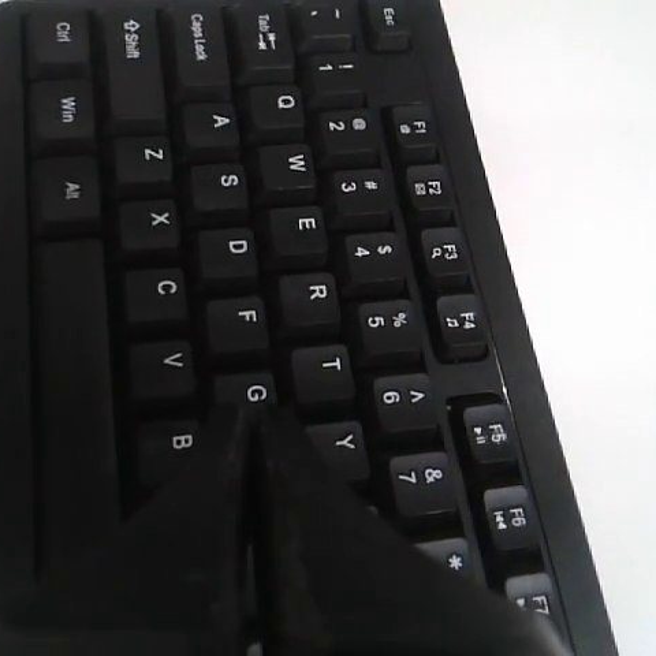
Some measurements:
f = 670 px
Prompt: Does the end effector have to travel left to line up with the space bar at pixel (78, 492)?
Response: Yes.

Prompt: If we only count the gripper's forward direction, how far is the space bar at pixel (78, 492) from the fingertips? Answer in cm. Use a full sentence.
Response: The forward offset of the space bar at pixel (78, 492) from the gripper's fingertips along the gripper's pointing direction is 2.4 centimetres.

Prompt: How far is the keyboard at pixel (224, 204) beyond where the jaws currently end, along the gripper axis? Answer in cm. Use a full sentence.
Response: The approach depth from the fingertips to the keyboard at pixel (224, 204) is about 7.2 centimetres.

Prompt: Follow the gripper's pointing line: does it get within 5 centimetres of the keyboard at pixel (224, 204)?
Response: Yes.

